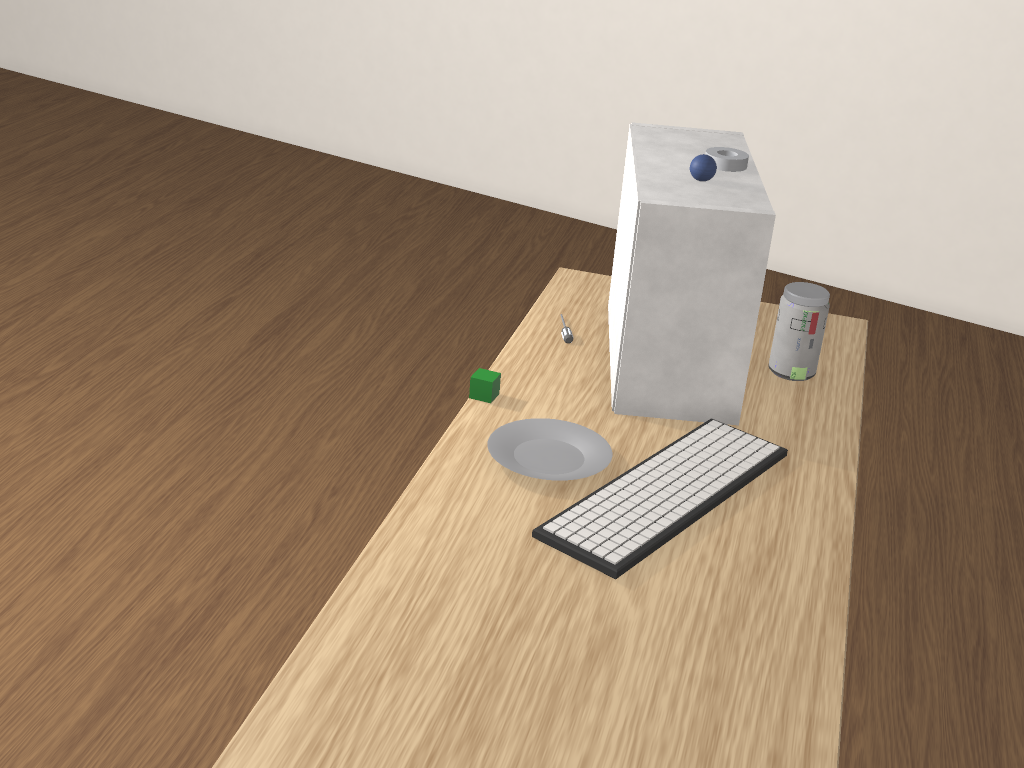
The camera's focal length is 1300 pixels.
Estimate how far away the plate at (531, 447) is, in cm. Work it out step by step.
Real span ≈ 17.5 cm
Edge pixels: (487, 443), (611, 455)
Span in pixels = √((611 − 487)² + (455 − 443)²) = 125 px
Distance = focal length × real span ÷ span in pixels = 1300 × 17.5 ÷ 125 = 182.0 cm
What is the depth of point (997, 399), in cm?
368.4
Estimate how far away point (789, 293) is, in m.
2.061
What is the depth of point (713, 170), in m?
1.904
